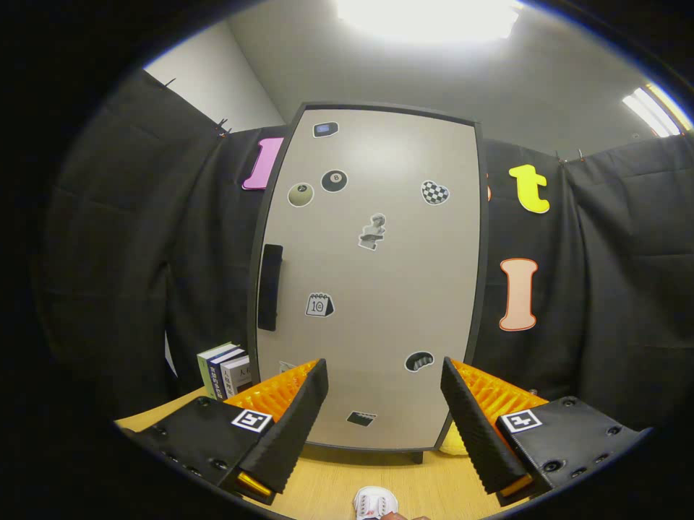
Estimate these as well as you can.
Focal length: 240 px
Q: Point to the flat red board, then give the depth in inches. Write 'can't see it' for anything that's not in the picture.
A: can't see it
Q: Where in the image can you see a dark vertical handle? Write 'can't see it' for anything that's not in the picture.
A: (x=271, y=287)
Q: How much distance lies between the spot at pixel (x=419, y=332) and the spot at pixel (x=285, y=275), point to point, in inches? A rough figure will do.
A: 9in.
